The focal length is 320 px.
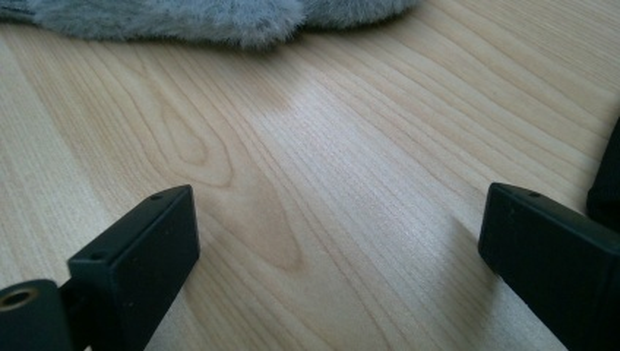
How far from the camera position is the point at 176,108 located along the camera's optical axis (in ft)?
0.41

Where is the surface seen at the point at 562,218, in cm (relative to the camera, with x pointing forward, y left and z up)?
(6.4, -5.1, -0.9)

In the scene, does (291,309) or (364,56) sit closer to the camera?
(291,309)

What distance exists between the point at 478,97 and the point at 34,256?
0.546ft

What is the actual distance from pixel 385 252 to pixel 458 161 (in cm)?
4.4

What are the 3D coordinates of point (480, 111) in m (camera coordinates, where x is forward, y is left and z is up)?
(0.124, -0.067, 0.025)

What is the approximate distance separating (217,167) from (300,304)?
0.178ft

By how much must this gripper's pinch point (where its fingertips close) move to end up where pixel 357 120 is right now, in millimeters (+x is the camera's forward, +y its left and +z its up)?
(10, -10, 27)

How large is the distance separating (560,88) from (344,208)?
106 millimetres

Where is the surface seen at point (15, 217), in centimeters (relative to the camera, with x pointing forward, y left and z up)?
(10.3, 9.6, -1.4)

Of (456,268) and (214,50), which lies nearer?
(456,268)

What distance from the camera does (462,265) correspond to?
0.315ft

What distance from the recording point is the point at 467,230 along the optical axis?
0.333ft

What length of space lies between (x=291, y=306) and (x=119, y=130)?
9.1 centimetres

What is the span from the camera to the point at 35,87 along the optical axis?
13.0 centimetres

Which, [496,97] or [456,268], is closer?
[456,268]

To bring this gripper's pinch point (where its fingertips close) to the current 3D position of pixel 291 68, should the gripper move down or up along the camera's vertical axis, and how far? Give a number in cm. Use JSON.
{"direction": "up", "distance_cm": 5.2}

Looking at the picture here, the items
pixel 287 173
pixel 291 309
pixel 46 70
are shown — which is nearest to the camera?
pixel 291 309

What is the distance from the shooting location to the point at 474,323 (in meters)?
0.09

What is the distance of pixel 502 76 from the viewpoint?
133mm

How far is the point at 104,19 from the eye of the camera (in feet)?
0.45

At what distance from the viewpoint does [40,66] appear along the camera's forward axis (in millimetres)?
135

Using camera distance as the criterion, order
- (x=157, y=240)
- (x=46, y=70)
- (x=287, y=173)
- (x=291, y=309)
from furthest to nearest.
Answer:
(x=46, y=70) > (x=287, y=173) > (x=291, y=309) > (x=157, y=240)

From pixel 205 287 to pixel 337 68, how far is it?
0.324 feet

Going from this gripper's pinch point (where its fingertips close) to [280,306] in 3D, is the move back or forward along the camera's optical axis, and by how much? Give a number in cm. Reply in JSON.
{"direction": "back", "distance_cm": 2.2}

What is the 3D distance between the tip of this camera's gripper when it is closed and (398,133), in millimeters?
34

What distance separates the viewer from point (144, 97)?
12.8 centimetres
